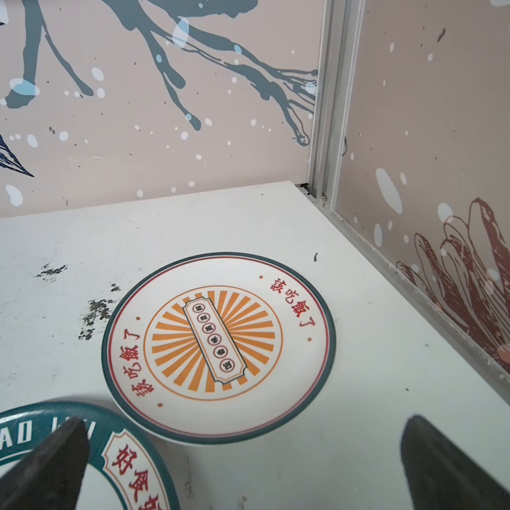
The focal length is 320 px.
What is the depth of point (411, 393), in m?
0.225
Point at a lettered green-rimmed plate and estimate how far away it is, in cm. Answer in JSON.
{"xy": [129, 499], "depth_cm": 16.8}
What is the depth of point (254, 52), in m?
0.433
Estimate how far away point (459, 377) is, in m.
0.235
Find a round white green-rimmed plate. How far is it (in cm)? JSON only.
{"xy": [220, 335], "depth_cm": 26.1}
